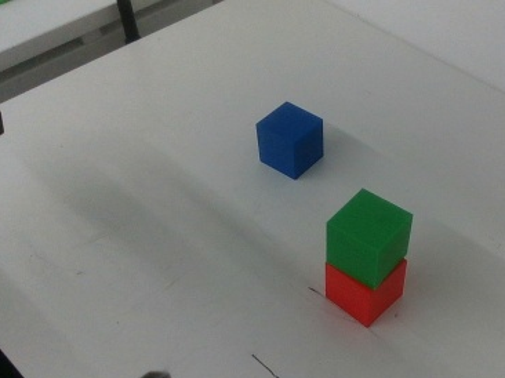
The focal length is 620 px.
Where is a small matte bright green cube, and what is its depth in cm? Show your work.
Position in the image: (369, 228)
Edges: (345, 273), (389, 201)
Span in pixels = √((389 - 345)² + (273 - 201)²) = 84 px
Physical span ≈ 6.9 cm
Depth = focal length × physical span / span in pixels = 620 × 6.9 / 84 = 50.9 cm
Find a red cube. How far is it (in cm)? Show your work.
Position in the image: (364, 302)
Edges: (327, 296), (402, 292)
Span in pixels = √((402 - 327)² + (296 - 292)²) = 75 px
Physical span ≈ 6.6 cm
Depth = focal length × physical span / span in pixels = 620 × 6.6 / 75 = 54.6 cm
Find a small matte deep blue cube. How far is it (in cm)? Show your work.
Position in the image: (291, 126)
Edges: (257, 123), (321, 155)
Span in pixels = √((321 - 257)² + (155 - 123)²) = 72 px
Physical span ≈ 7.8 cm
Depth = focal length × physical span / span in pixels = 620 × 7.8 / 72 = 67.2 cm
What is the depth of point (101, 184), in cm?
65.5
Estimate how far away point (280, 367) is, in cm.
51.7
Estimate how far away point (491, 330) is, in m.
0.54
